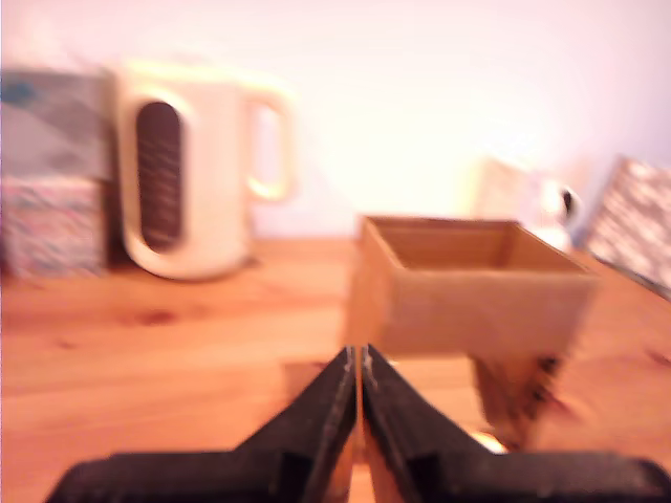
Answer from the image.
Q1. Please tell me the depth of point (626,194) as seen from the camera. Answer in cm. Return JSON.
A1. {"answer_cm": 75.4}

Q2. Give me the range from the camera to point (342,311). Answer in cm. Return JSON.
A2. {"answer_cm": 50.7}

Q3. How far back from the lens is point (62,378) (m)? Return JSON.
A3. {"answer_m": 0.387}

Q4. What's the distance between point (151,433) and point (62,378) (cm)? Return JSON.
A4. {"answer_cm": 9.8}

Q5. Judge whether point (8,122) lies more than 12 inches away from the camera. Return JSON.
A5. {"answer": true}

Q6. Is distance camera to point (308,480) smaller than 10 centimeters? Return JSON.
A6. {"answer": true}

